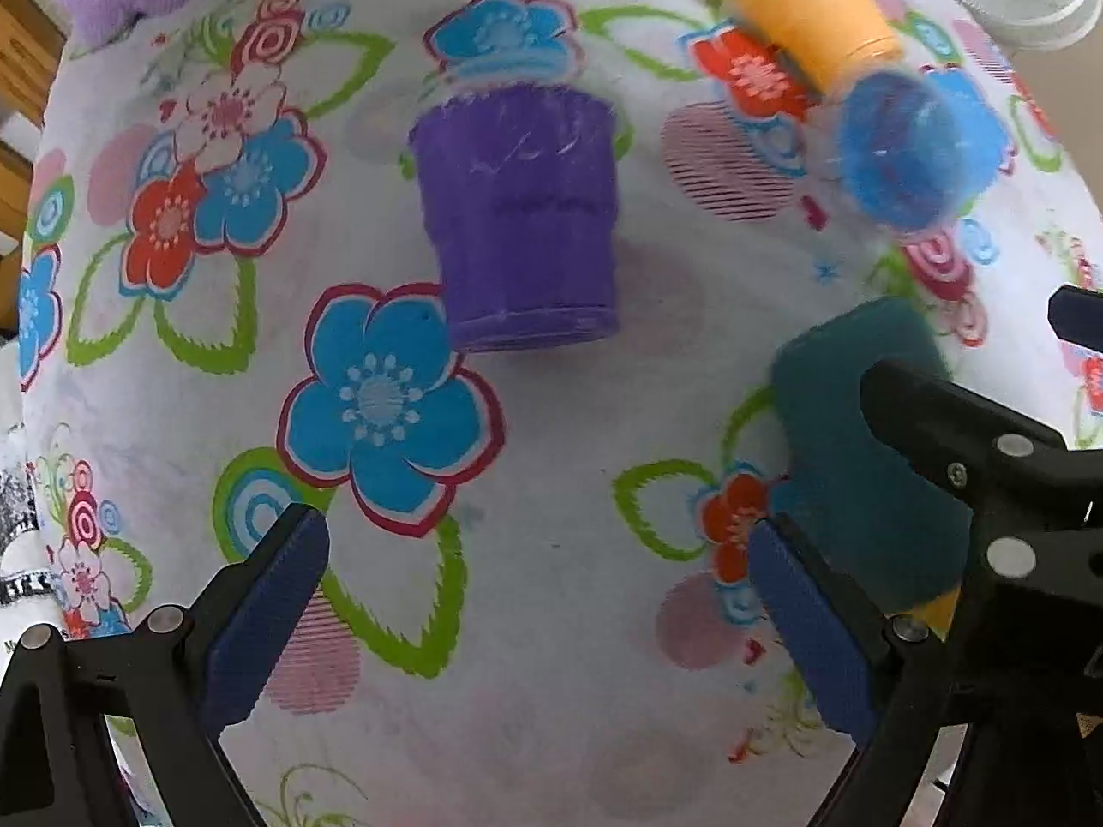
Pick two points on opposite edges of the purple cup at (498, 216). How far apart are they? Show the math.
Actual size ≈ 5.8 cm
Endpoints: (424, 221), (617, 210)
Apparent size = sqrt((617 - 424)^2 + (221 - 210)^2) = 193 px
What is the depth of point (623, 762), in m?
0.159
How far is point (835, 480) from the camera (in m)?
0.145
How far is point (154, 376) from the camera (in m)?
0.194
